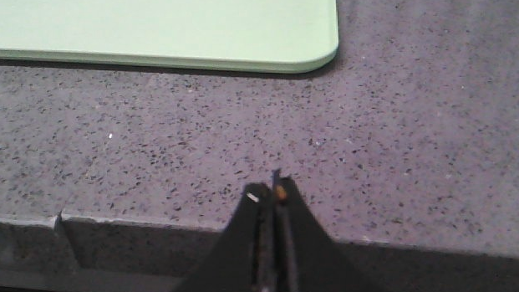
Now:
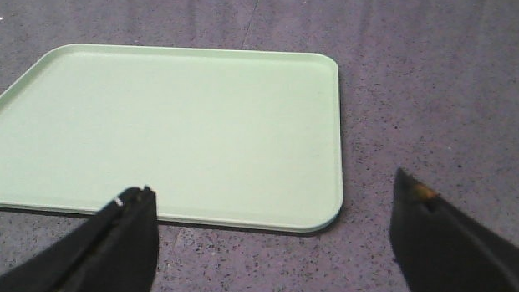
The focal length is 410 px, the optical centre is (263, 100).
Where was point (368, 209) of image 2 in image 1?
[368, 60]
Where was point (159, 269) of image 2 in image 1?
[125, 102]
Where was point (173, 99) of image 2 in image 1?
out of view
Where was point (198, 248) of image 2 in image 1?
[173, 87]
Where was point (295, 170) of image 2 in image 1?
[285, 33]
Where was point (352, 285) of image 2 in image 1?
[349, 112]
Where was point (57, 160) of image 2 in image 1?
[19, 25]
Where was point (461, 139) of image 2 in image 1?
[468, 13]
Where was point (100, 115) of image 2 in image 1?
out of view
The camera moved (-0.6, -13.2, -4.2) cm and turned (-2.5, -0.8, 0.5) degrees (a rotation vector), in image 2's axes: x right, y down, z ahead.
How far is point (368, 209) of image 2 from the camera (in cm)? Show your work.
Match in image 1: (368, 60)
Lens distortion: small
Without the rotation = (368, 60) rotated by (2.5, 0.8, -0.5) degrees = (374, 41)
Parallax in y = 41 - 209 = -168 px
Pixels from centre = 41 - 100 = -59 px
Depth = (focal length · move down - pixels from centre · move ahead) / parallax = (410 · (-13.2) - (-59) · (-4.2)) / (-168) = (-5412 - 247.8) / (-168) = -5659.8 / (-168) = 33.7 cm
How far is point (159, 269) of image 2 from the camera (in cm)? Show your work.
Match in image 1: (125, 102)
Lens distortion: small
Without the rotation = (125, 102) rotated by (2.5, 0.8, -0.5) degrees = (131, 85)
Parallax in y = 85 - 269 = -184 px
Pixels from centre = 85 - 100 = -15 px
Depth = (focal length · move down - pixels from centre · move ahead) / parallax = (410 · (-13.2) - (-15) · (-4.2)) / (-184) = (-5412 - 63) / (-184) = -5475 / (-184) = 29.8 cm
